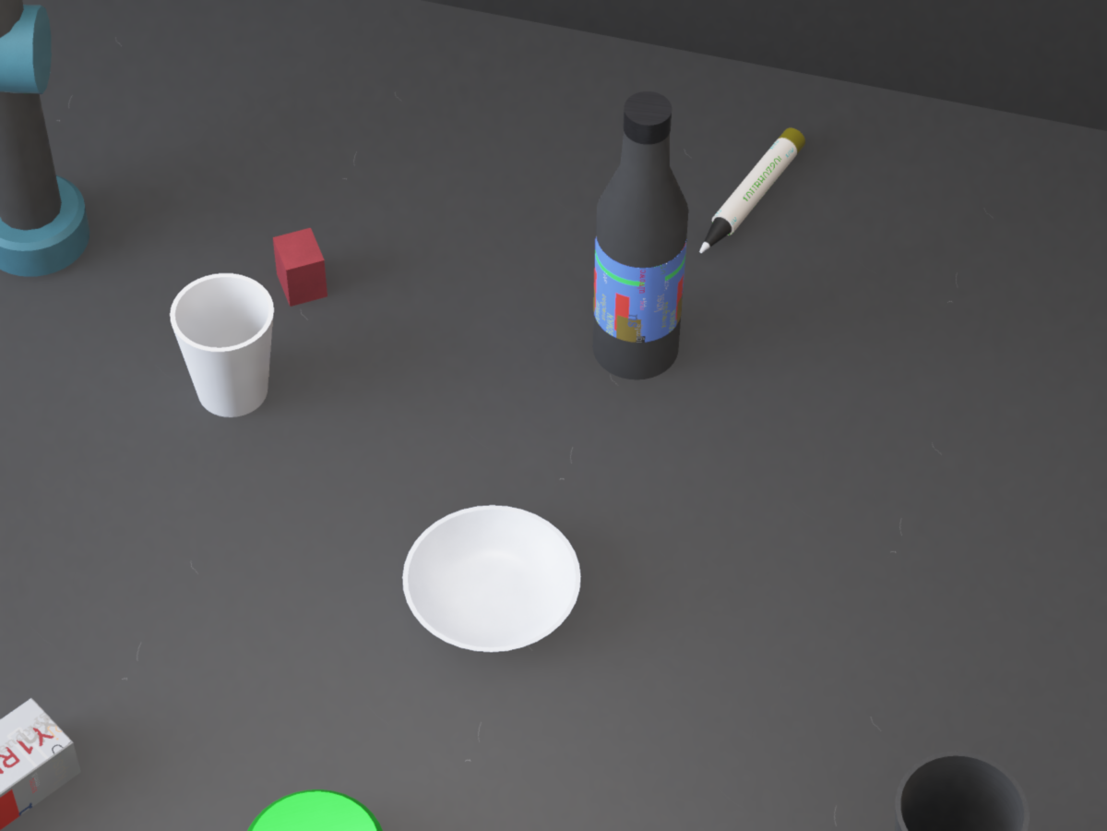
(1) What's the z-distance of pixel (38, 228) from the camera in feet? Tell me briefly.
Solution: It's 5.9 ft away.
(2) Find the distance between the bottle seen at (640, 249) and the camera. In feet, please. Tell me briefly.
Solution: Roughly 5.5 ft from the viewpoint.
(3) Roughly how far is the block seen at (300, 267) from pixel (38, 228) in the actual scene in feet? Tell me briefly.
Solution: About 0.6 ft apart.
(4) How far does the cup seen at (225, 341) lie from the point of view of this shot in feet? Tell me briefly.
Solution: Somewhere near 5.8 ft.
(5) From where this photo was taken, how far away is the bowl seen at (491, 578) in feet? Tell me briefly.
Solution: Roughly 5.4 ft from the viewpoint.
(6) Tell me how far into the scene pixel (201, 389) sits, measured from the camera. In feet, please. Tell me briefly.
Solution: It's roughly 5.7 ft from the lens.
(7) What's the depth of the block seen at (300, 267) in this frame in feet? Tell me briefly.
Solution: I'd estimate 5.8 ft.
